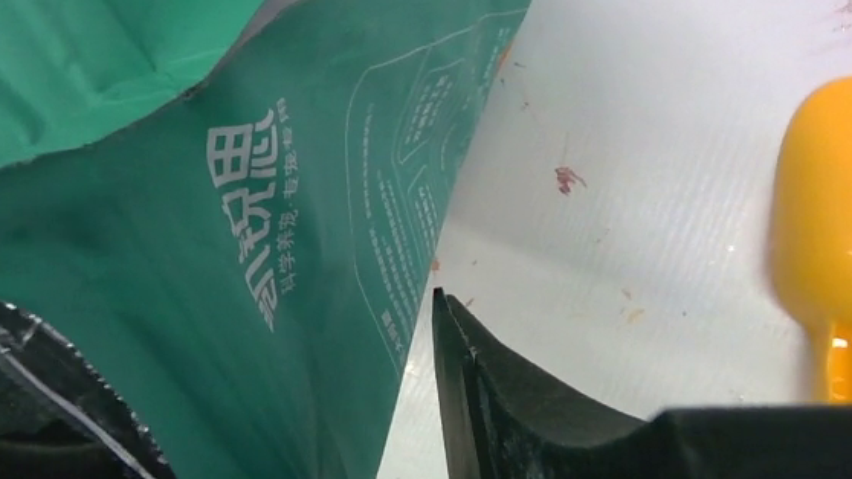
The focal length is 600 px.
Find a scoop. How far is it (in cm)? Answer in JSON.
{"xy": [820, 189], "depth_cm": 26.2}
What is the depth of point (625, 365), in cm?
31.4
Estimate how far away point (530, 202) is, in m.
0.342
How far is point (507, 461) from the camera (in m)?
0.071
